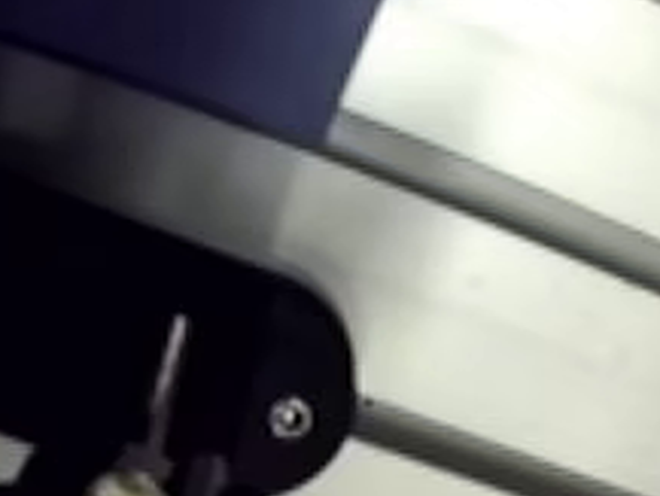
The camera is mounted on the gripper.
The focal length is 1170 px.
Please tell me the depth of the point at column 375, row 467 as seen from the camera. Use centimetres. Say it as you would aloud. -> Twenty-three centimetres
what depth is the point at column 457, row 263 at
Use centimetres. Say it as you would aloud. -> Twenty-one centimetres
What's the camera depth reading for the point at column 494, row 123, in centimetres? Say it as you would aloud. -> Twenty-one centimetres
